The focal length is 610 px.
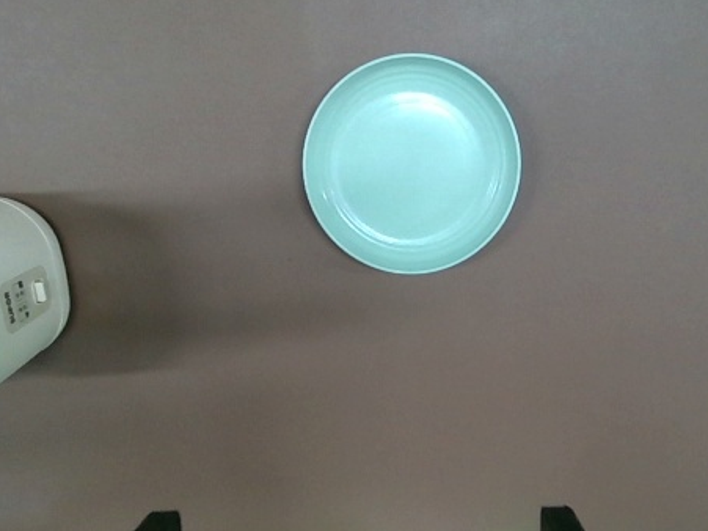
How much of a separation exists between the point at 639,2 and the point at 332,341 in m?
0.429

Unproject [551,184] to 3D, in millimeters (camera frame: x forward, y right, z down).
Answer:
(569, 190, -78)

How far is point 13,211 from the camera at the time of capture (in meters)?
0.572

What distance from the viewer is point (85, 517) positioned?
70.6 cm

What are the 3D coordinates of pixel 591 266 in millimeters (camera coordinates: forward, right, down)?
(588, 237, 1)

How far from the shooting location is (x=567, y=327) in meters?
0.606

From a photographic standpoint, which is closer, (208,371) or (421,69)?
(421,69)

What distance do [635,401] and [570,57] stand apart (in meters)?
0.362

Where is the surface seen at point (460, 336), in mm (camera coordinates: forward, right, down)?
(617, 111, 74)

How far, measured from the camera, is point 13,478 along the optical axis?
2.284ft

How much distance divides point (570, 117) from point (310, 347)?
1.121ft

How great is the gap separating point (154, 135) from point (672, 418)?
60.6 centimetres

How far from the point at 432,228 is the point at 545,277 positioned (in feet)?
0.413

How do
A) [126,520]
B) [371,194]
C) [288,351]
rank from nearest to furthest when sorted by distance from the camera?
1. [371,194]
2. [288,351]
3. [126,520]

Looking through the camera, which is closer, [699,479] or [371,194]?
[371,194]

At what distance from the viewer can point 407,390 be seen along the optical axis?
0.637 metres

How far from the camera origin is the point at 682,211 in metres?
0.567

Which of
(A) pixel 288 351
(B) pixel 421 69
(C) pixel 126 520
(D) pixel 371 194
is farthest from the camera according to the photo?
(C) pixel 126 520

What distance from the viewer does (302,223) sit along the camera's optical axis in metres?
0.597

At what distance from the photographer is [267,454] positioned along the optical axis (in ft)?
2.196

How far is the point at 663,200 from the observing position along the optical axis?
1.855 feet

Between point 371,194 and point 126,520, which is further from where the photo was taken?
point 126,520

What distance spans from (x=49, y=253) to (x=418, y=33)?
396 mm
